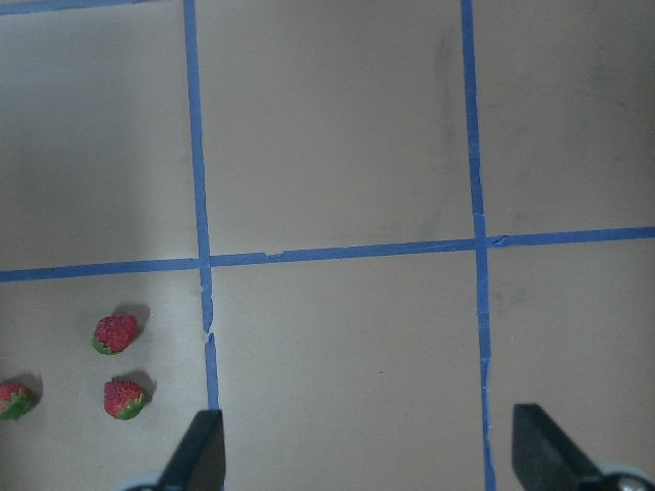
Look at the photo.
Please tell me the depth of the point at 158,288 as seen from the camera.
422 millimetres
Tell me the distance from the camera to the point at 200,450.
121 millimetres
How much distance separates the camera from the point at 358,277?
419 millimetres
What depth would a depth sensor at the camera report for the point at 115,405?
400 millimetres
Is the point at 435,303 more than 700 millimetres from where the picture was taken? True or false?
False
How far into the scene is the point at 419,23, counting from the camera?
412 millimetres
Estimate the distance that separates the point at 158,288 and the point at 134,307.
27 millimetres
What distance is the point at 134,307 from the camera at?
423 millimetres
